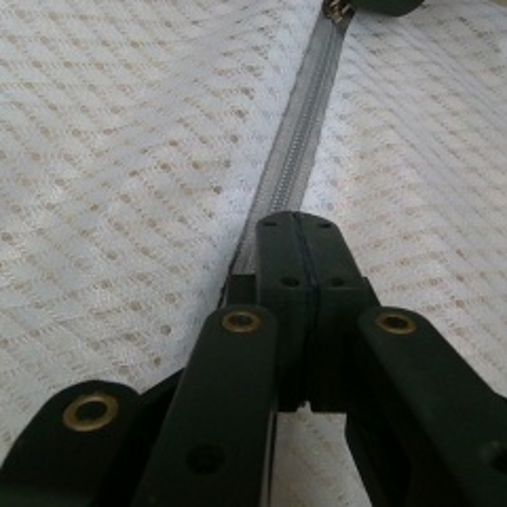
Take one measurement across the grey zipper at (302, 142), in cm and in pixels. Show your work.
Physical size ≈ 1.1 cm
Endpoints: (278, 134), (316, 147)
Size in the image = √((316 − 278)² + (147 − 134)²) = 40 px
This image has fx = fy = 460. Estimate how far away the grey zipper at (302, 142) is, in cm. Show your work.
Depth = focal length × physical size ÷ size in the image = 460 × 1.1 ÷ 40 = 12.7 cm
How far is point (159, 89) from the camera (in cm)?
13.1
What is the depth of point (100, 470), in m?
0.049
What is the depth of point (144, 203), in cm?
11.5
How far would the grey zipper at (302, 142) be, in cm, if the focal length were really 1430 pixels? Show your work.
Depth = focal length × physical size ÷ size in the image = 1430 × 1.1 ÷ 40 = 39.3 cm
